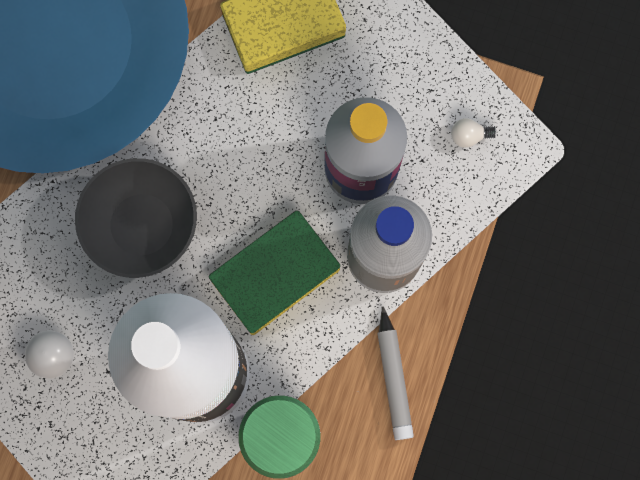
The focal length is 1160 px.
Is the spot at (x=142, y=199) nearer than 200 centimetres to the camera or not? yep
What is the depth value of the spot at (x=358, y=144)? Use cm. 95.2 centimetres
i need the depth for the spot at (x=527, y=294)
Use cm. 187.3 centimetres
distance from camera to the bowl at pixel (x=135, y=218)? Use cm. 107.8 centimetres
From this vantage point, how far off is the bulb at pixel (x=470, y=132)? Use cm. 107.0 centimetres
